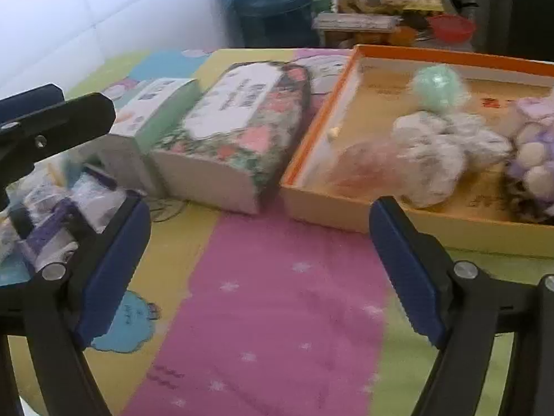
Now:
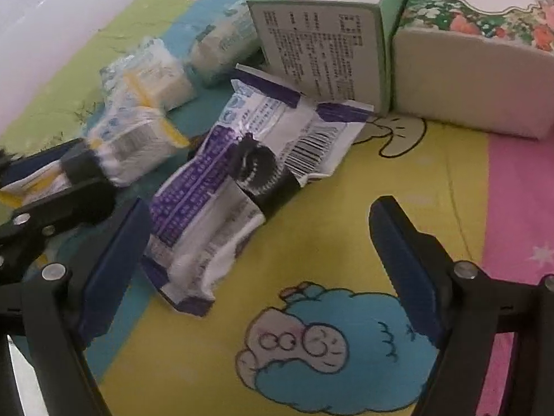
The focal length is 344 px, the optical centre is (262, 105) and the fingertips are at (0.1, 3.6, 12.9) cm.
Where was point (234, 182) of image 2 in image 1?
[65, 227]
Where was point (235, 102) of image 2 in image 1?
[76, 185]
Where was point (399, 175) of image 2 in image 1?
[158, 232]
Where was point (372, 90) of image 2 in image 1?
[149, 183]
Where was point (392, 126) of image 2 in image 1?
[166, 204]
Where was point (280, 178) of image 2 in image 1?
[85, 227]
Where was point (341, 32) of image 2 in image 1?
[124, 151]
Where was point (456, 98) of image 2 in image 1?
[192, 189]
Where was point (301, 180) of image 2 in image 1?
[98, 230]
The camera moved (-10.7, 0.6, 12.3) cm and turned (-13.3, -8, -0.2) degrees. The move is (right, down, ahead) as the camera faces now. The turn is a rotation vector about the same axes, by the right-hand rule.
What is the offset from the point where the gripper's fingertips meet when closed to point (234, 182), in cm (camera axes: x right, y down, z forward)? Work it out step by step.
In image 1: (65, 227)
Lens distortion: too large to triangulate
Depth ≈ 13.4 cm
Right of the camera = (x − centre x) × depth ÷ focal length = (234 − 262) × 13.4 ÷ 344 = -1.1 cm
Down from the camera = (y − centre y) × depth ÷ focal length = (182 − 105) × 13.4 ÷ 344 = 3.0 cm
Offset = (right, down, depth) − fingertips = (-1.1, 3.0, 13.4) − (0.1, 3.6, 12.9) = (-1.2, -0.6, 0.5) cm
Between the fingers? maybe
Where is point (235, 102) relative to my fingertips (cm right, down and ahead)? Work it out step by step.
In image 1: (76, 185)
Lens distortion: too large to triangulate
Depth ≈ 15.9 cm
Right of the camera = (x − centre x) × depth ÷ focal length = (235 − 262) × 15.9 ÷ 344 = -1.2 cm
Down from the camera = (y − centre y) × depth ÷ focal length = (102 − 105) × 15.9 ÷ 344 = -0.1 cm
Offset = (right, down, depth) − fingertips = (-1.2, -0.1, 15.9) − (0.1, 3.6, 12.9) = (-1.3, -3.7, 3.0) cm
Between the fingers? no
